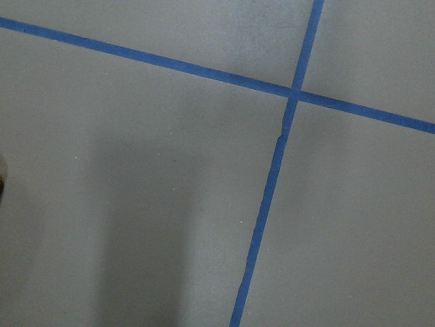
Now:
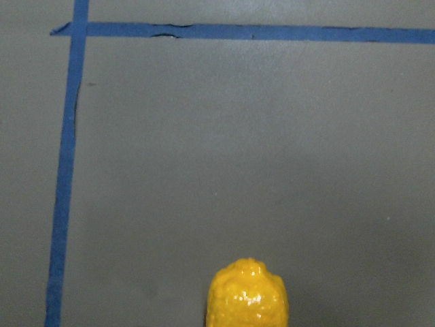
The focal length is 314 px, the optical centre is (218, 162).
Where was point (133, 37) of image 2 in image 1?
out of view
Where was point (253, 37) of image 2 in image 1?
[26, 31]
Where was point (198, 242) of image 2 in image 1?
out of view
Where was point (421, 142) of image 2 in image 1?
[110, 118]
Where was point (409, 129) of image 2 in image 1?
[105, 108]
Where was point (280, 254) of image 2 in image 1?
[14, 163]
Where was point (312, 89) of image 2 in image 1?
[54, 71]
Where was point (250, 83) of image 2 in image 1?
[18, 60]
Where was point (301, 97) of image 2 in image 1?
[46, 75]
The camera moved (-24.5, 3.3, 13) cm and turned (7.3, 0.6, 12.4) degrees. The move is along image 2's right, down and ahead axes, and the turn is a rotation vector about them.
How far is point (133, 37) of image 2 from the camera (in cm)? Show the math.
Match in image 1: out of view, so can't triangulate
Estimated depth ≈ 20.6 cm
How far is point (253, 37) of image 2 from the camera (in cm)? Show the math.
Match in image 1: (26, 31)
Lens distortion: small
With the camera's turn undone = (26, 31) rotated by (-7.3, -0.6, -12.4) degrees = (9, 117)
Parallax in x = 9 - 253 = -244 px
Pixels from centre = 9 - 218 = -209 px
Depth = (focal length × move right - pixels from centre × move ahead) / parallax = (314 × (-24.5) - (-209) × 13) / (-244) = (-7693 - (-2717)) / (-244) = -4976 / (-244) = 20.4 cm
